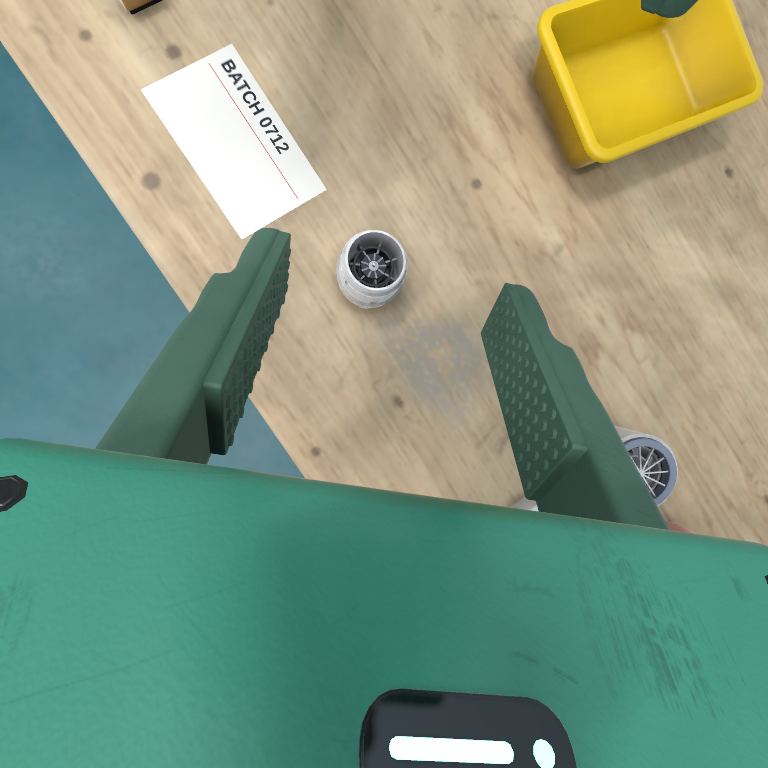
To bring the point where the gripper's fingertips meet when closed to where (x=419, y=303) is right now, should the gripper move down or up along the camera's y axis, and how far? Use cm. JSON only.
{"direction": "up", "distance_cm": 2.7}

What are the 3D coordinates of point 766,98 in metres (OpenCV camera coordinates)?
(0.359, -0.268, 0.376)

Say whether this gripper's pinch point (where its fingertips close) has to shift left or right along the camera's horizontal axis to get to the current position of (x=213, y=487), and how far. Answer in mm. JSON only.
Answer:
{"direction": "left", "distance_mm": 23}

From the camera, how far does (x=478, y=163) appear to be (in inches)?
13.03

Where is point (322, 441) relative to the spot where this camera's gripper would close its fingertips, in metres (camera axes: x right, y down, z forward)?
(-0.051, 0.081, 0.166)

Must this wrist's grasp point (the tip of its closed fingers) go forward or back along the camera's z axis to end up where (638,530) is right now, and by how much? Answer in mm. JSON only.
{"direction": "back", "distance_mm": 85}

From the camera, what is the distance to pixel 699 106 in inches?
14.03

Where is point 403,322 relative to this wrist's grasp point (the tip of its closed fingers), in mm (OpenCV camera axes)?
(12, -12, 177)

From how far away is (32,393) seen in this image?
1078mm

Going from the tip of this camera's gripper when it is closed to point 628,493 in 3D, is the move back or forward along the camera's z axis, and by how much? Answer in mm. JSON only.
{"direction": "back", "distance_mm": 65}

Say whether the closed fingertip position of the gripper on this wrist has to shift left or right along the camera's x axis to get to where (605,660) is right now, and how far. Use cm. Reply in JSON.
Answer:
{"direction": "right", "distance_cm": 2.0}

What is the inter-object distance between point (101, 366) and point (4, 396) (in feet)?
0.815

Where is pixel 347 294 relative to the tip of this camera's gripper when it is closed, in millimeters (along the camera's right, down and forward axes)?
(-30, -27, 146)

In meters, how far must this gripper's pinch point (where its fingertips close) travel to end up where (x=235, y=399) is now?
0.078

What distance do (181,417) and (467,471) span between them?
0.936 feet

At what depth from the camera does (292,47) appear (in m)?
0.309

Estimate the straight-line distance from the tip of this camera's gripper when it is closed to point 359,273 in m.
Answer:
0.149

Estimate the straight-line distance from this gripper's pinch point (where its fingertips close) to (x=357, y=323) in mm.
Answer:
174

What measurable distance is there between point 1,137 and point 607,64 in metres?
1.474

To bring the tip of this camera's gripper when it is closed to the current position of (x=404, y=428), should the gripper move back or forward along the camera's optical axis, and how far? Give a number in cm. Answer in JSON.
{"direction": "forward", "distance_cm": 17.6}
